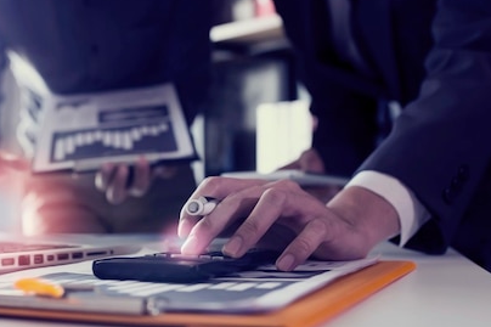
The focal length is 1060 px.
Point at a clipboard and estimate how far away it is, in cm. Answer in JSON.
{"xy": [197, 322], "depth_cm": 66.7}
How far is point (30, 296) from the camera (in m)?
0.715
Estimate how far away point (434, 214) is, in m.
0.978
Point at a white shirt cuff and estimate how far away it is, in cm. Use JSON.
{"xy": [396, 199], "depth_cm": 97.0}
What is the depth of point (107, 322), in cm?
68.5
